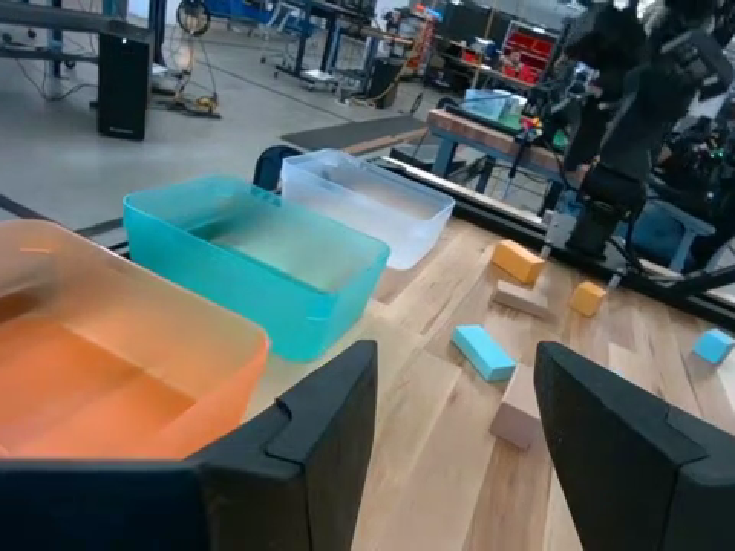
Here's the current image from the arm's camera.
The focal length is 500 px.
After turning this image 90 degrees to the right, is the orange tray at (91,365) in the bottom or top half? top
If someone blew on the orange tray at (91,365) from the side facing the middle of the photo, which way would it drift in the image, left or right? left
